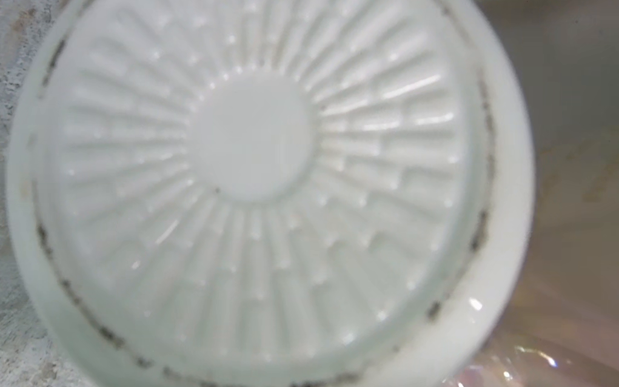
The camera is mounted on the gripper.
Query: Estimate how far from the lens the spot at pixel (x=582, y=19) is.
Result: about 182 millimeters
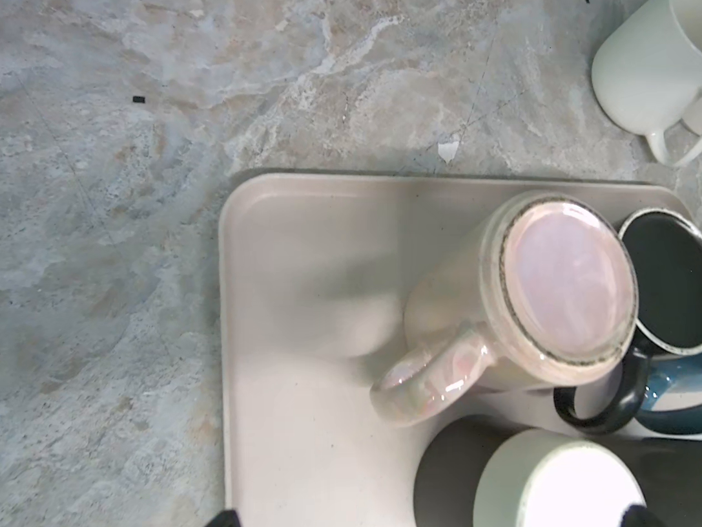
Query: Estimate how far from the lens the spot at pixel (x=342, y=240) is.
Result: about 293 millimeters
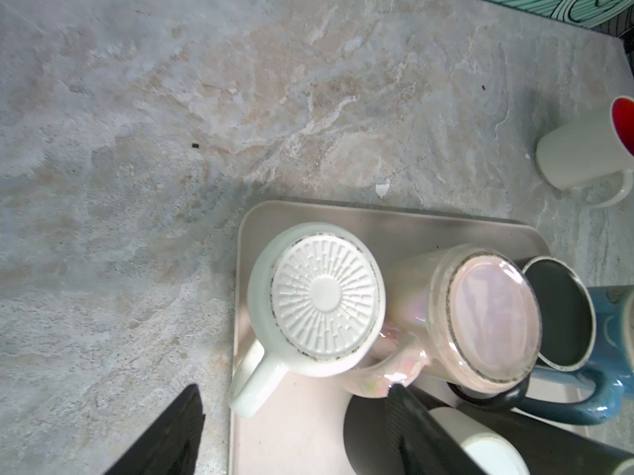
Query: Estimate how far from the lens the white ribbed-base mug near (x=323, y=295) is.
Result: about 168 millimeters
